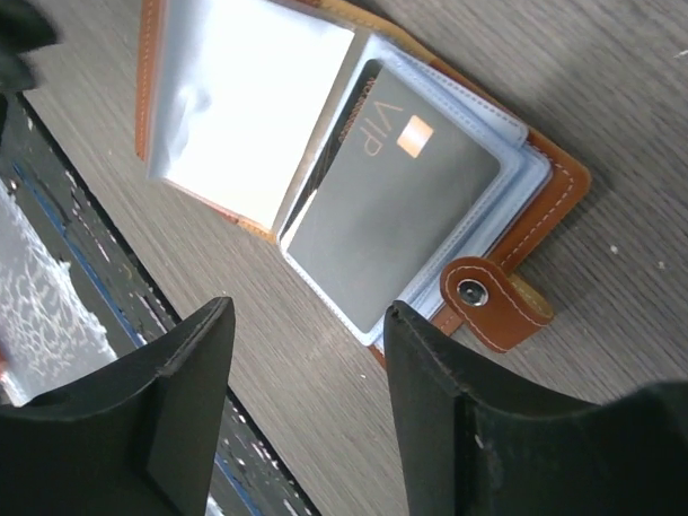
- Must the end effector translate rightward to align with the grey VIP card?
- yes
